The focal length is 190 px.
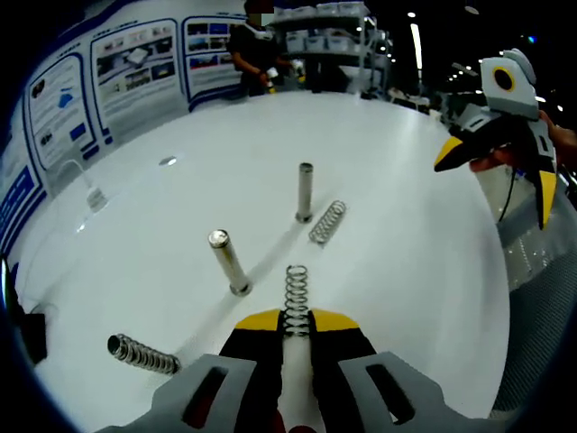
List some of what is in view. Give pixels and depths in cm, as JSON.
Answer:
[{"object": "loose spring", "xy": [327, 222], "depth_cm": 17.8}]

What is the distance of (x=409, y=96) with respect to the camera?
3932 mm

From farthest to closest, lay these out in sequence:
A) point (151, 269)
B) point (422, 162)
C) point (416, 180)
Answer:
point (422, 162), point (416, 180), point (151, 269)

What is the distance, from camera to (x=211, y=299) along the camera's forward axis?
12.5 cm

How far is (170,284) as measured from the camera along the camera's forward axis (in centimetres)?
13.1

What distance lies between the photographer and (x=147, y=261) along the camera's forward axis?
146mm

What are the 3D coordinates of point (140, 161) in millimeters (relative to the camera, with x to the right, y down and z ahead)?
(-370, -145, 343)

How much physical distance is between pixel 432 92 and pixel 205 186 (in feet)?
22.535

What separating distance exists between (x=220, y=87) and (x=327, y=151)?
7.557 ft

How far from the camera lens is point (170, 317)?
111mm

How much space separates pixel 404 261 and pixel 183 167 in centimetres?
34.6

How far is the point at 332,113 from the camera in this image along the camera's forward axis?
1.877 ft

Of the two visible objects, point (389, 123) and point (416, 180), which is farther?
point (389, 123)

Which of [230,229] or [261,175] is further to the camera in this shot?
[261,175]

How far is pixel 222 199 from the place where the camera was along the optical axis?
21.3 cm

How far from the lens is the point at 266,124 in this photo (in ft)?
1.489

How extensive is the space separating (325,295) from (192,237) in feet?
0.440

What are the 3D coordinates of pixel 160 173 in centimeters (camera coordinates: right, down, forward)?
(-23.8, -8.6, 27.9)
